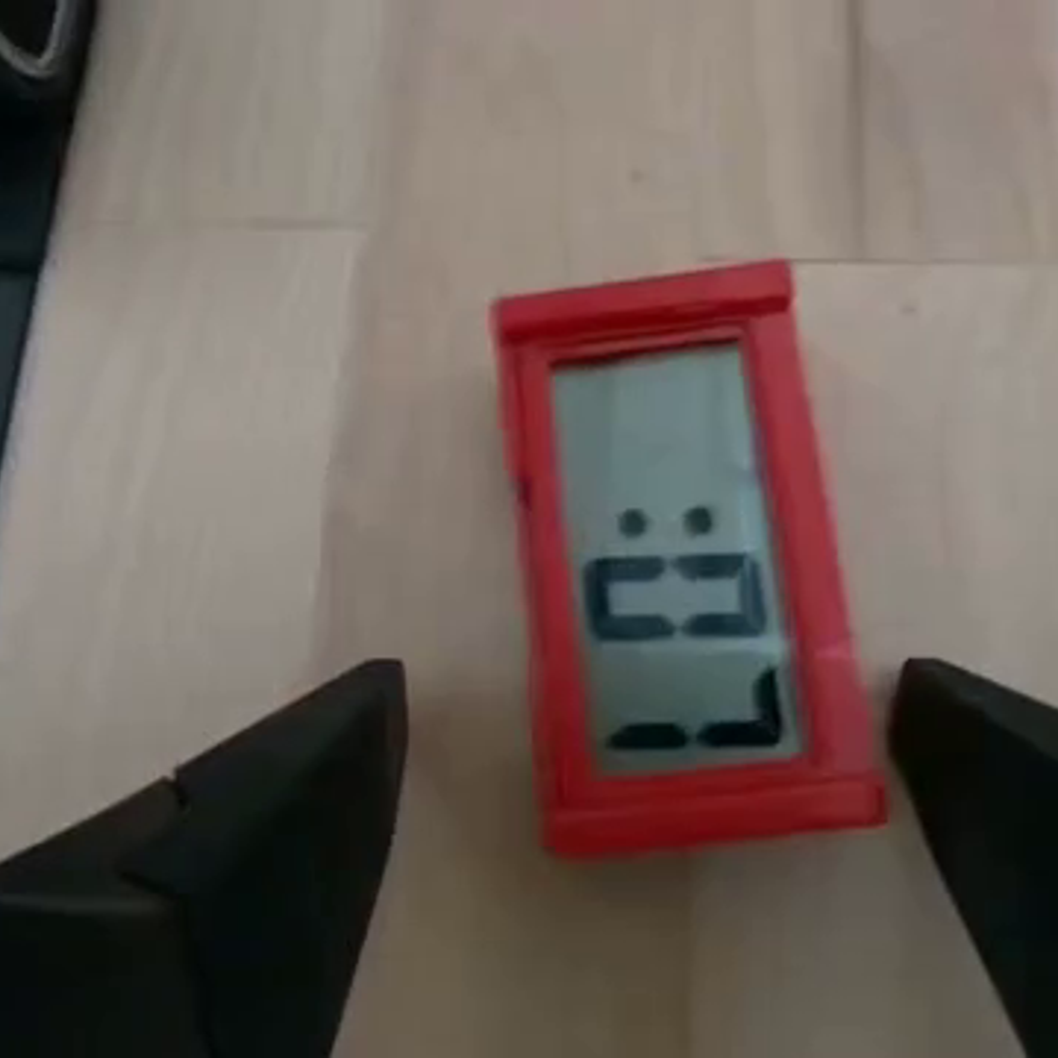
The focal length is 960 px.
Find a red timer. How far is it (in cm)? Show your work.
Position in the image: (680, 553)
Edge pixels: (650, 280), (716, 841)
Apparent size = √((716 - 650)² + (841 - 280)²) = 565 px
True size ≈ 6.2 cm
Distance from the camera = focal length · true size / apparent size = 960 · 6.2 / 565 = 10.5 cm
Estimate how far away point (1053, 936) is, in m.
0.079
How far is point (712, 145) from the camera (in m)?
0.133
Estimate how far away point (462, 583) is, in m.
0.122
